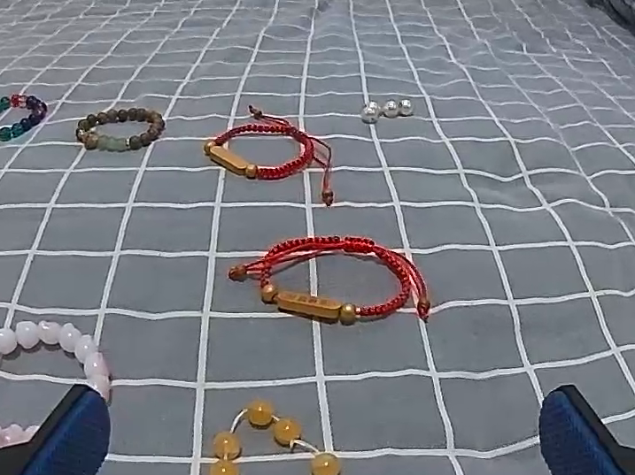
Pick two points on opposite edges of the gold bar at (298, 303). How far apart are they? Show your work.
Actual size ≈ 3.0 cm
Endpoints: (274, 299), (339, 311)
Size in the image = √((339 - 274)² + (311 - 299)²) = 66 px
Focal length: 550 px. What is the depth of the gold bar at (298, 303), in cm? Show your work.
Distance = focal length × actual size / size in the image = 550 × 3.0 / 66 = 25.0 cm
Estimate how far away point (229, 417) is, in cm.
20.2
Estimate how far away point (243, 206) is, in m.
0.295
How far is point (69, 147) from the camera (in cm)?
33.7
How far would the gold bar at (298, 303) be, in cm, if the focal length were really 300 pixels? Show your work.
Distance = focal length × actual size / size in the image = 300 × 3.0 / 66 = 13.6 cm
